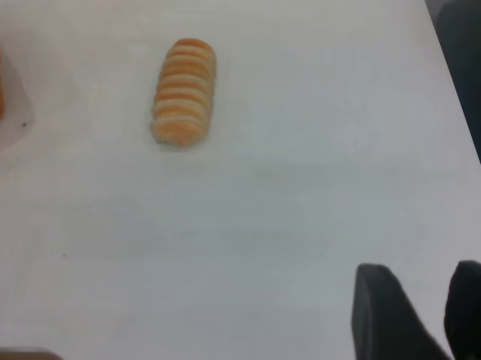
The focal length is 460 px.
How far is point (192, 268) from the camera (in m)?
0.440
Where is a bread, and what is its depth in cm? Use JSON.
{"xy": [184, 97], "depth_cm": 49.7}
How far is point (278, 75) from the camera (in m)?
0.574
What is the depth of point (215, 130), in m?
0.526
